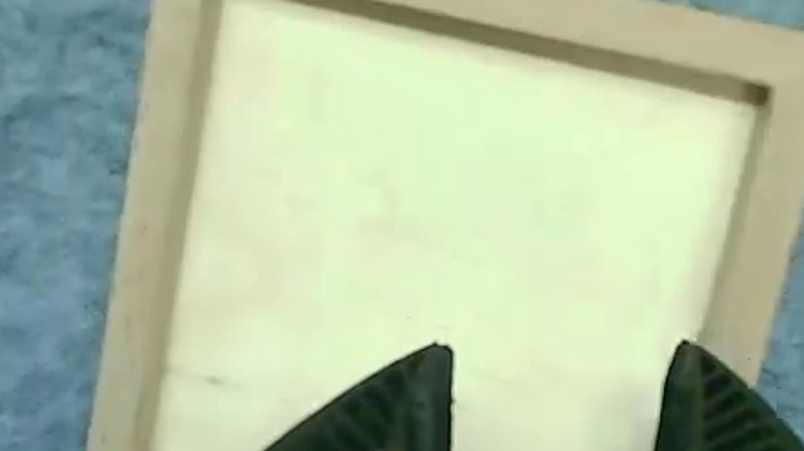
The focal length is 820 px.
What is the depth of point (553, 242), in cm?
15.3
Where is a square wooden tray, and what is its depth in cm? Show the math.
Position in the image: (402, 150)
Edges: (122, 220), (763, 355)
Apparent span = √((763 − 122)² + (355 − 220)²) = 655 px
Actual span ≈ 12.1 cm
Distance from the camera = focal length × actual span / apparent span = 820 × 12.1 / 655 = 15.1 cm
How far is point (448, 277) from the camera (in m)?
0.156
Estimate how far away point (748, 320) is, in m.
0.145
